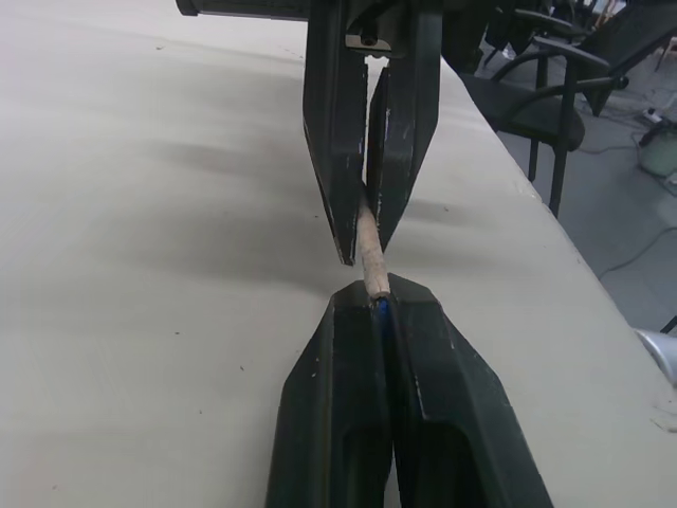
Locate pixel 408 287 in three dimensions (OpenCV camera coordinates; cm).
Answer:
(1.4, 0.7, 8.2)

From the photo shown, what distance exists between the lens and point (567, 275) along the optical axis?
14.1 centimetres

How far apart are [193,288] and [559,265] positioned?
120mm

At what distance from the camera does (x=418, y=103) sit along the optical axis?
0.100 m

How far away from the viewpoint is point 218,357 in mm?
95

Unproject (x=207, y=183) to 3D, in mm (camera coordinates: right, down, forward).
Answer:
(-43, -23, 138)

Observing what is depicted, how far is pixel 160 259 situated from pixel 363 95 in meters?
0.068

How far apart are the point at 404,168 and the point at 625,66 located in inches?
42.59

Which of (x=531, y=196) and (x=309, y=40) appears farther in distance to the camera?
(x=531, y=196)

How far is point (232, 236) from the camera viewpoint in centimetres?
12.2

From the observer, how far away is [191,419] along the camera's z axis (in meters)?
0.084

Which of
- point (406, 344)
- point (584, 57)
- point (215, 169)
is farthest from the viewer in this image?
point (584, 57)

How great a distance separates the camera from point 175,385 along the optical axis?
89mm

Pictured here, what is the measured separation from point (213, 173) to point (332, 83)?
6.1 centimetres

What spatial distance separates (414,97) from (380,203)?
0.088 ft

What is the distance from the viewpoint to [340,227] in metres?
0.098

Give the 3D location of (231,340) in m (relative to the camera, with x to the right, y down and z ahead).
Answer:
(-0.026, 0.021, 0.098)

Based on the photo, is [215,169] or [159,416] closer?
[159,416]

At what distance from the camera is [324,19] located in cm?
10.5

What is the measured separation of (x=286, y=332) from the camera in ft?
0.335

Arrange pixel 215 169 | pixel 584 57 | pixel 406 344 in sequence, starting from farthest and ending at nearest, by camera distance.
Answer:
pixel 584 57 > pixel 215 169 > pixel 406 344

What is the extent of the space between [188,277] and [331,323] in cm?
5.4

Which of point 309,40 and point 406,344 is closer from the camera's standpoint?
point 406,344
